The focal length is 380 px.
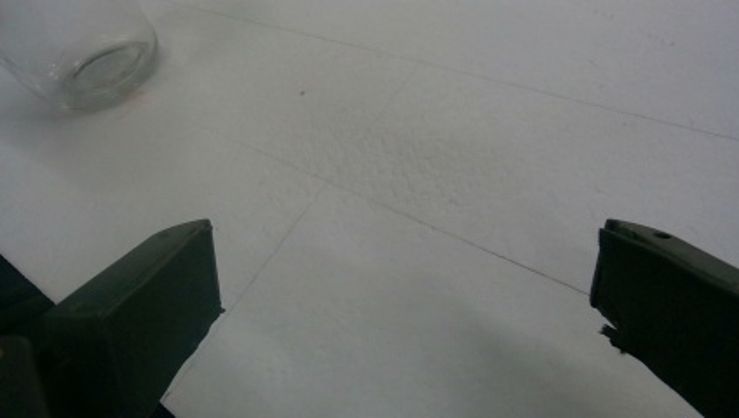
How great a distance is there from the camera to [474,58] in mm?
212

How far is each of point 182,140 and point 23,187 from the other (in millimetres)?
93

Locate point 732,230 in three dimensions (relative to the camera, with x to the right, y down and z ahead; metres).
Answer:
(0.140, 0.009, 0.144)

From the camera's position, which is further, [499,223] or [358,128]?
[358,128]

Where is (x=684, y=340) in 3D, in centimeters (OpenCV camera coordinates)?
(5.7, 2.4, 6.8)

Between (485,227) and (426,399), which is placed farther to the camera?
(485,227)

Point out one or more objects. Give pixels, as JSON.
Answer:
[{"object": "jar", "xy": [79, 47]}]

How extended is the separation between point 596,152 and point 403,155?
8.7 cm

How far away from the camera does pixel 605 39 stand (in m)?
0.21

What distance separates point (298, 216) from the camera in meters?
0.17

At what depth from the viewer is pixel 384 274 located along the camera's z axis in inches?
6.07

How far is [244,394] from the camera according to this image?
138mm

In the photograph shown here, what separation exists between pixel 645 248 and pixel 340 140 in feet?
0.48

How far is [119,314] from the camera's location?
5.8 centimetres

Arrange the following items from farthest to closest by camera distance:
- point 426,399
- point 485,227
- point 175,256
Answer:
point 485,227
point 426,399
point 175,256

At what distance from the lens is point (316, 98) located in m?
0.21

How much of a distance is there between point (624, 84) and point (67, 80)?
34.5 centimetres

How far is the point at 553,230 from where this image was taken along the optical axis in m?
0.15
